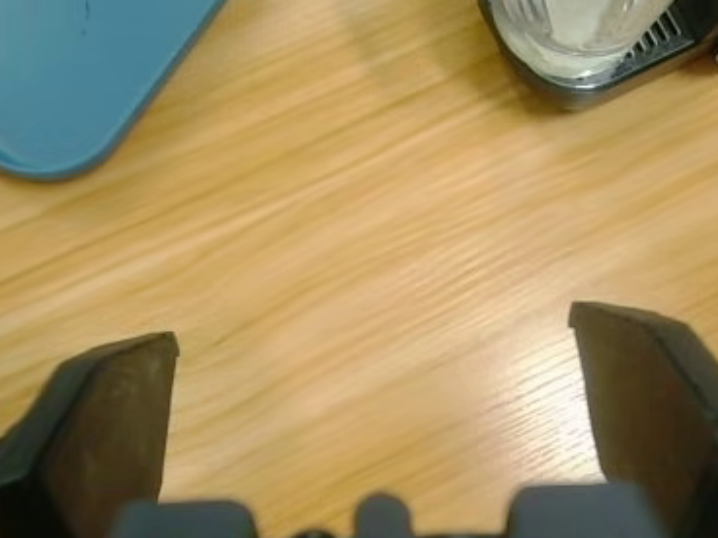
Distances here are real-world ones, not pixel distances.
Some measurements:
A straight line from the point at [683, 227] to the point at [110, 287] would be 0.255 m long.
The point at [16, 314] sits 0.242 m from the camera.
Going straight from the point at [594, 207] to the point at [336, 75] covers 0.130 m.
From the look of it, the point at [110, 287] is 0.248 m from the camera.
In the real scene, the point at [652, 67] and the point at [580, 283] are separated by 0.094 m, point to point.
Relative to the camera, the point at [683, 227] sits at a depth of 0.269 m.
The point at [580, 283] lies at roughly 0.260 m from the camera.
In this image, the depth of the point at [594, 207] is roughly 0.270 m.
